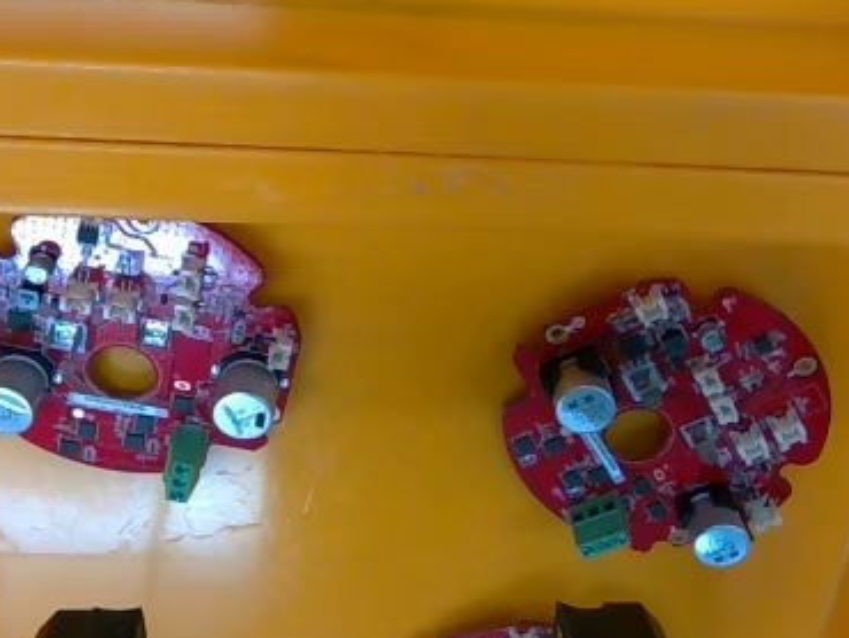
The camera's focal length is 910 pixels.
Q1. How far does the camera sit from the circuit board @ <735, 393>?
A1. approx. 25.3 cm

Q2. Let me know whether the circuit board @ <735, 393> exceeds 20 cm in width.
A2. no

